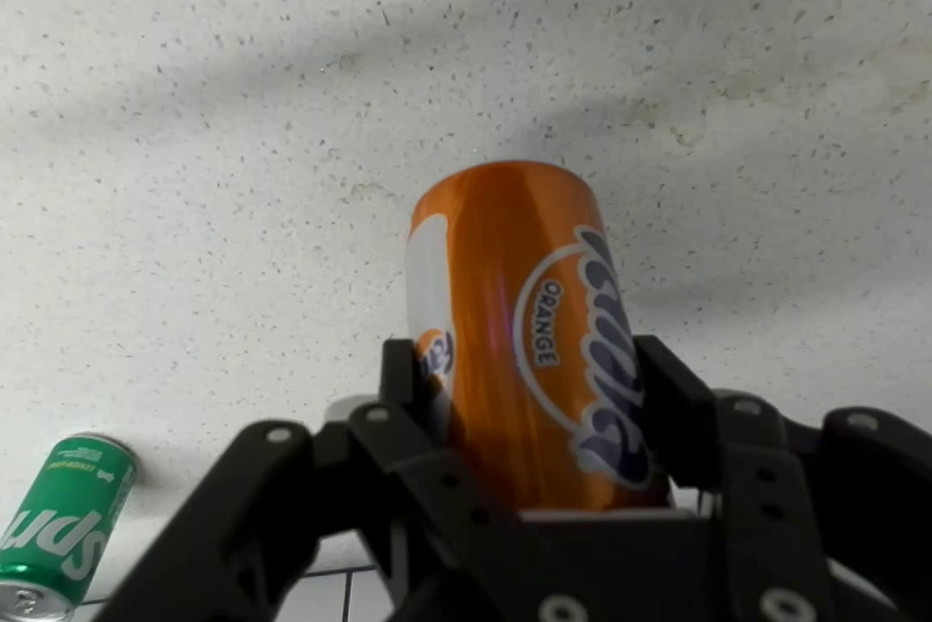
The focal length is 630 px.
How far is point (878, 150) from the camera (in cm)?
27.7
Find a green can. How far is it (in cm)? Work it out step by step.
Position in the image: (37, 577)
Edges: (19, 508), (102, 555)
Size in pixels = √((102 − 19)² + (555 − 508)²) = 95 px
Real size ≈ 5.4 cm
Depth = focal length × real size / size in pixels = 630 × 5.4 / 95 = 35.8 cm
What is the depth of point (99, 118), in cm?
27.8
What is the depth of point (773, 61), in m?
0.255
